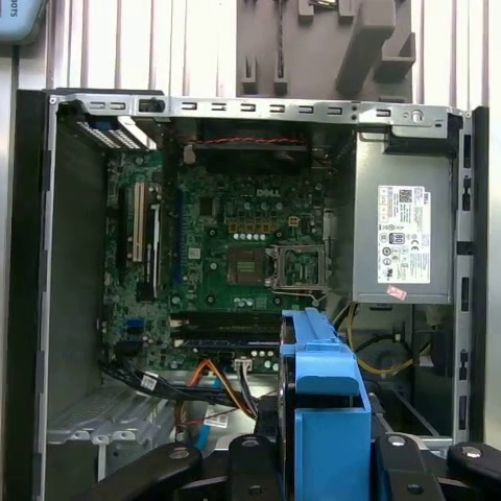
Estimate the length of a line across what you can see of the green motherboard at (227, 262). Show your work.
Physical size ≈ 24.5 cm
Endpoints: (105, 258), (326, 267)
Size in the image = √((326 - 105)² + (267 - 258)²) = 221 px
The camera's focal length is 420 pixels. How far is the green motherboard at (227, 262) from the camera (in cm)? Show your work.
Distance = focal length · physical size / size in the image = 420 · 24.5 / 221 = 46.6 cm
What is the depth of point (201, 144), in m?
0.324
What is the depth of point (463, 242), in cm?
32.1
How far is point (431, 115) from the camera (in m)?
0.318
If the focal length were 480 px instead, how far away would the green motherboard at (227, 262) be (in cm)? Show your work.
Distance = focal length · physical size / size in the image = 480 · 24.5 / 221 = 53.2 cm
